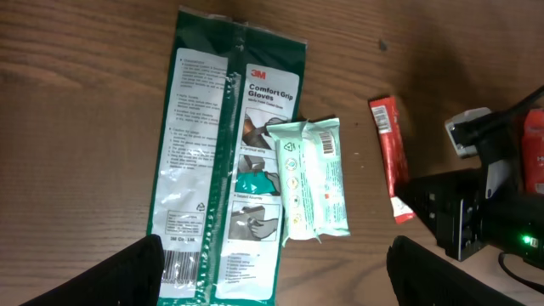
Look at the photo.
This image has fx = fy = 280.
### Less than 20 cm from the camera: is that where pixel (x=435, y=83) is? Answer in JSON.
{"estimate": false}

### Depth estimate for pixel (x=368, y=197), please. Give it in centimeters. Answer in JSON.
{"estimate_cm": 33.6}

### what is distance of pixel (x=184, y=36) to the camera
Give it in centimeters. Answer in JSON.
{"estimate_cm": 27.2}

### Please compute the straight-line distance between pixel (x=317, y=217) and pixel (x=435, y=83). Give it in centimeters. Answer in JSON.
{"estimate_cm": 24.4}

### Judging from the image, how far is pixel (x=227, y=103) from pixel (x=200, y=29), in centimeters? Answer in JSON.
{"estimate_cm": 8.0}

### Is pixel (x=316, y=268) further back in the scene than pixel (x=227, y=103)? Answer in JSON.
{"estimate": true}

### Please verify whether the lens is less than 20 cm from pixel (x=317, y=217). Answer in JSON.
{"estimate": false}

